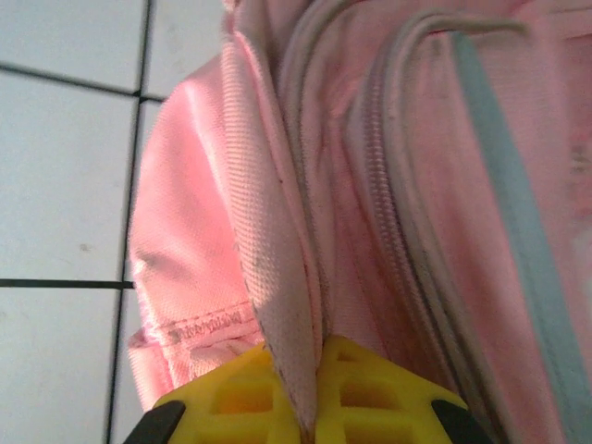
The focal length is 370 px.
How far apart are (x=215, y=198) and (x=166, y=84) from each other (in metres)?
0.130

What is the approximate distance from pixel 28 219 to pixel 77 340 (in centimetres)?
6.3

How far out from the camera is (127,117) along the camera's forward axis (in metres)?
0.190

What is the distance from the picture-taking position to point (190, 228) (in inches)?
3.98

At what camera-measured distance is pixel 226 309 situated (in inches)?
3.94

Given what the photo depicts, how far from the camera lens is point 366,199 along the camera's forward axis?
0.396 feet

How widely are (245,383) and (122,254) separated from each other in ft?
0.467

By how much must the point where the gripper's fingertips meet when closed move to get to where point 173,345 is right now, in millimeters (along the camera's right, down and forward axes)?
(-35, -2, 6)

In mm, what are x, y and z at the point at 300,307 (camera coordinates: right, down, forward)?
(1, 16, 71)

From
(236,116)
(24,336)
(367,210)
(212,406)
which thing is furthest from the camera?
(24,336)

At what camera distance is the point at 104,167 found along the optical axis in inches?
7.29

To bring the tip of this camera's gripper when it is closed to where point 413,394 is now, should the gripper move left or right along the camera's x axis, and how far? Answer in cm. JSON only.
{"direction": "right", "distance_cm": 1.9}

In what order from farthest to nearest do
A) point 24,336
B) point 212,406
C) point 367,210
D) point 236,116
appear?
point 24,336, point 367,210, point 236,116, point 212,406

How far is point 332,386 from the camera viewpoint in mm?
68

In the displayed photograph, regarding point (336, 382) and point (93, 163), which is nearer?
point (336, 382)

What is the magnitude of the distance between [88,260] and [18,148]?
6.1 centimetres

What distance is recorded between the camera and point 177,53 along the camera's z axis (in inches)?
7.94

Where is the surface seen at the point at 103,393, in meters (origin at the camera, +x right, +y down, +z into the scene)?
(-0.097, 0.084, 0.181)

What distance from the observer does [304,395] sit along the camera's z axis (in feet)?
0.208

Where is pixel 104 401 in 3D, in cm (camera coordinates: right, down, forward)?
(-9.6, 8.8, 18.1)

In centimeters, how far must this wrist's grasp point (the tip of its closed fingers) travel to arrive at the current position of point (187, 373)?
3.3

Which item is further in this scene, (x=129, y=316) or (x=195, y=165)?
(x=129, y=316)

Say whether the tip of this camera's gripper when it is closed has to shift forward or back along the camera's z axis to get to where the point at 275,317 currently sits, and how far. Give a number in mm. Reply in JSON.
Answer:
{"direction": "back", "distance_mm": 24}

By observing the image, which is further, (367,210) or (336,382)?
(367,210)

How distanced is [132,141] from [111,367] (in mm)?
117

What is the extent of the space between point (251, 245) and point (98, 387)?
0.159m

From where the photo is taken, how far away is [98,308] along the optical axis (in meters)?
0.182
